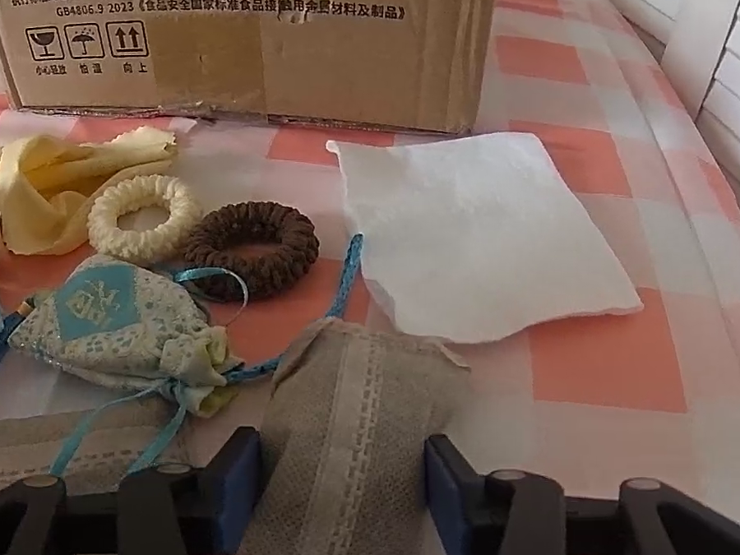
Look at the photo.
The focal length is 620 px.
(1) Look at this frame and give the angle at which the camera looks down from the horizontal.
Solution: 46°
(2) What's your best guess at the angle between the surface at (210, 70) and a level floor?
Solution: 89°
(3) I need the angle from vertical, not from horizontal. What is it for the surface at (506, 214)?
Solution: 83°
